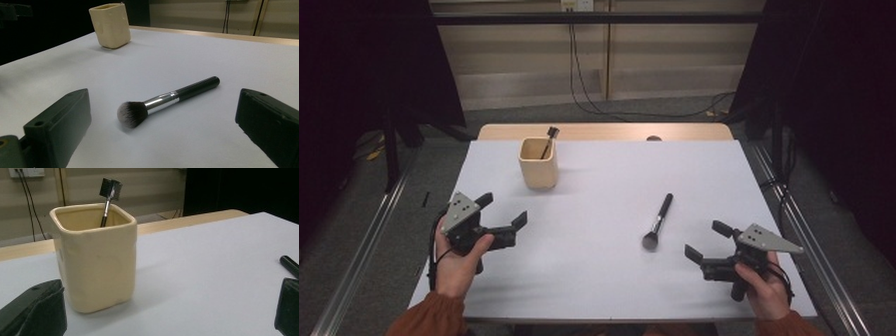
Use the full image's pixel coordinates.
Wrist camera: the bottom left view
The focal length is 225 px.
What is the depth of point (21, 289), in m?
0.302
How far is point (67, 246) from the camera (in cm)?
21.5
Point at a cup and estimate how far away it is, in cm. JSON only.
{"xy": [95, 258], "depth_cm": 22.8}
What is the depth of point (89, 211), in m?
0.280
